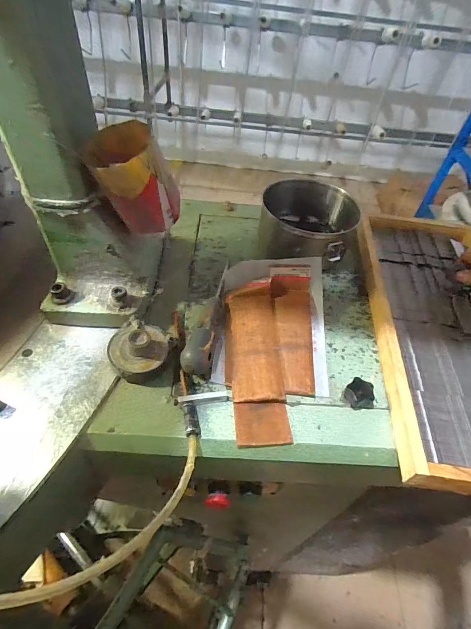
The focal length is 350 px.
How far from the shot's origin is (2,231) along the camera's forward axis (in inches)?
20.90

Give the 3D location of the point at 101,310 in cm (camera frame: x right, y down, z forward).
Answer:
(-15.8, -0.5, 40.7)

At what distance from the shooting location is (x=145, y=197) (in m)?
0.358

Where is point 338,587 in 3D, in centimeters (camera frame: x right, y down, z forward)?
(38.3, 101.4, 128.9)

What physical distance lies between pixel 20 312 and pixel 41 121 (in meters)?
0.267

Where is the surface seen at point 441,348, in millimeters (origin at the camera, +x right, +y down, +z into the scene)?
(258, 42, 434)

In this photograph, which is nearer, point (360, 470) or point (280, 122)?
point (360, 470)

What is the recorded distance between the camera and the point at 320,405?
1.242ft

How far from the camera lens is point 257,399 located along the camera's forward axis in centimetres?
36.8

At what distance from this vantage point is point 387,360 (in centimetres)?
40.5

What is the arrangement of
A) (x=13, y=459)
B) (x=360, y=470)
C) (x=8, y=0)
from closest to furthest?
1. (x=8, y=0)
2. (x=13, y=459)
3. (x=360, y=470)

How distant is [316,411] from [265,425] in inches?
2.40

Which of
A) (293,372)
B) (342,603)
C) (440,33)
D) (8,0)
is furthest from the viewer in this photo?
(440,33)

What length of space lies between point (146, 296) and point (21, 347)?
15.2 centimetres

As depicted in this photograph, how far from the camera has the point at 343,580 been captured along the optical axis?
129.3cm

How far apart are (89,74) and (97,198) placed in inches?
80.88

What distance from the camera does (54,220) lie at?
366 mm

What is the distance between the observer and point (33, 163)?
1.075 ft

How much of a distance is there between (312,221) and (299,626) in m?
1.394

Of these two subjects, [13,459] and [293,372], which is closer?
[13,459]

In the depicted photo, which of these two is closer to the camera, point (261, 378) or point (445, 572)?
point (261, 378)

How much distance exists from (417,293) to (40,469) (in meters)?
0.508

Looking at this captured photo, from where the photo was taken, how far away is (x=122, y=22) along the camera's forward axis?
87.04 inches
